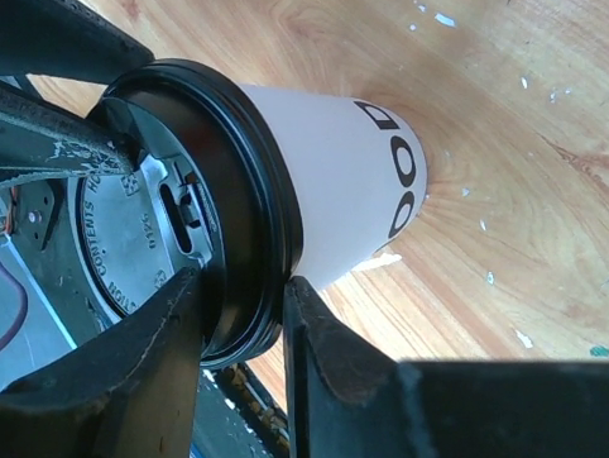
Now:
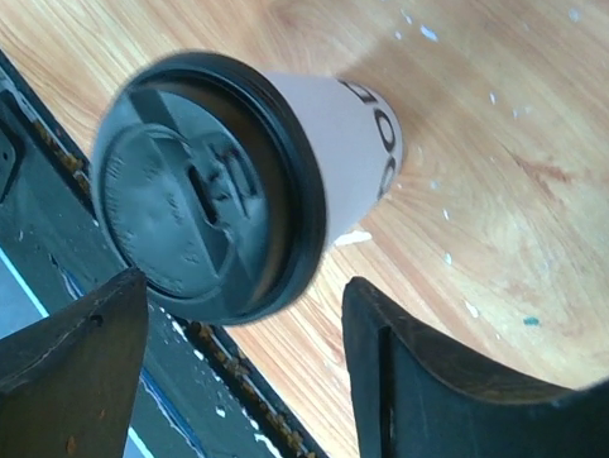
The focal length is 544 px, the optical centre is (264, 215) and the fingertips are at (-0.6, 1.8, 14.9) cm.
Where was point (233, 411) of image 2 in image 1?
out of view
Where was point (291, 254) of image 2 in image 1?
[262, 277]
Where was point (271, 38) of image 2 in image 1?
[282, 50]
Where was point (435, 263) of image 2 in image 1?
[476, 285]
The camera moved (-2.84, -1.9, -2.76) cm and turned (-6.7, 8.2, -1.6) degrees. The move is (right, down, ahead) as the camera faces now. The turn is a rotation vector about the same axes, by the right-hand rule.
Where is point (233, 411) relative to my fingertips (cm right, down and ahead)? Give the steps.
In image 1: out of view, so can't triangulate
Depth ≈ 36.7 cm
Right of the camera = (x - centre x) · depth / focal length = (233 - 264) · 36.7 / 544 = -2.1 cm
Down from the camera = (y - centre y) · depth / focal length = (411 - 215) · 36.7 / 544 = 13.2 cm
Offset = (right, down, depth) - fingertips = (-2.1, 13.2, 36.7) - (-0.6, 1.8, 14.9) = (-1.5, 11.4, 21.8) cm
If I closed now, would that point be between the fingertips? no
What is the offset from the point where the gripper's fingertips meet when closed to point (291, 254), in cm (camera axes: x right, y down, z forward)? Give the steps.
In image 1: (262, 277)
Lens distortion: small
Corrected for the turn = (262, 277) rotated by (6.7, -8.2, 1.6) degrees = (183, 212)
Shift in x = 183 - 291 = -108 px
Pixels from centre = 183 - 264 = -81 px
Depth = (focal length · move right - pixels from centre · move ahead) / shift = (544 · (-2.84) - (-81) · (-2.76)) / (-108) = (-1544.96 - 223.56) / (-108) = -1768.52 / (-108) = 16.4 cm
Right of the camera = (x - centre x) · depth / focal length = (291 - 264) · 16.4 / 544 = 0.8 cm
Down from the camera = (y - centre y) · depth / focal length = (254 - 215) · 16.4 / 544 = 1.2 cm
Offset = (right, down, depth) - fingertips = (0.8, 1.2, 16.4) - (-0.6, 1.8, 14.9) = (1.4, -0.6, 1.5) cm
If I closed now, would that point be between the fingertips? maybe
